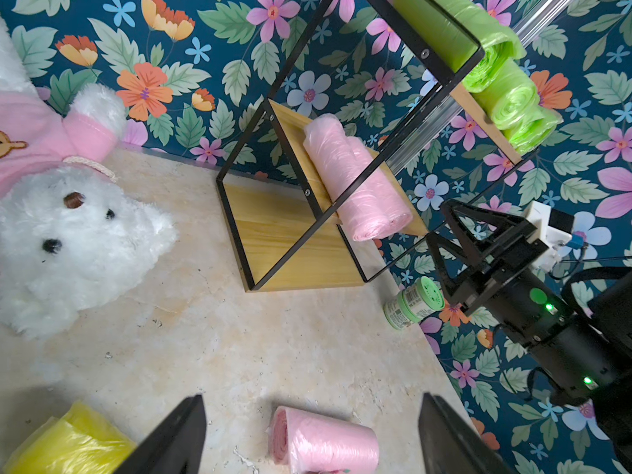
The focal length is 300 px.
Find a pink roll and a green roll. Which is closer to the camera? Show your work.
Pink roll: pixel (316, 442), depth ≈ 32.4 cm
Green roll: pixel (511, 95), depth ≈ 29.3 cm
Compare the depths: 29.3 < 32.4
Answer: green roll
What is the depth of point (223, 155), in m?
0.577
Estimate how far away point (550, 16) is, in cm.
60.8
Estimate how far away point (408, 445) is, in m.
0.471
